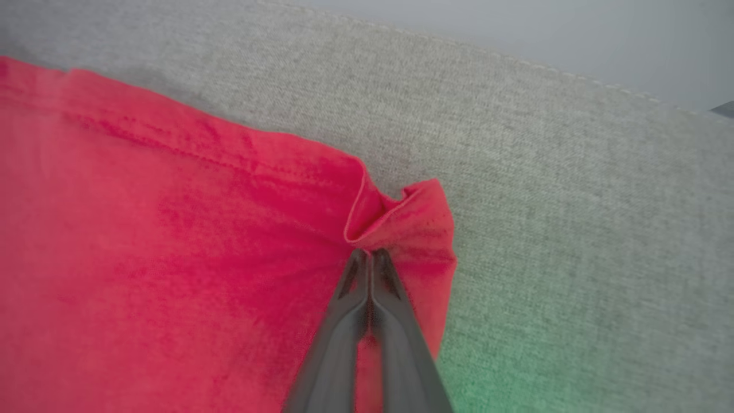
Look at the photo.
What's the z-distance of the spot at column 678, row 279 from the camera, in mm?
The spot at column 678, row 279 sits about 102 mm away.
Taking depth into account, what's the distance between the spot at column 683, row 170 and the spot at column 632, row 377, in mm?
They're about 85 mm apart.
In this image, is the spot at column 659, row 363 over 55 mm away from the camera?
Yes.
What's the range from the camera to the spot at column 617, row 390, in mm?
Roughly 98 mm from the viewpoint.
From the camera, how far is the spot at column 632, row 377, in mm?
That's 98 mm.
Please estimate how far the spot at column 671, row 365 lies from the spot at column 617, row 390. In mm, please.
Roughly 23 mm in a straight line.
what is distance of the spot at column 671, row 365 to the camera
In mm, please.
Maybe 98 mm.
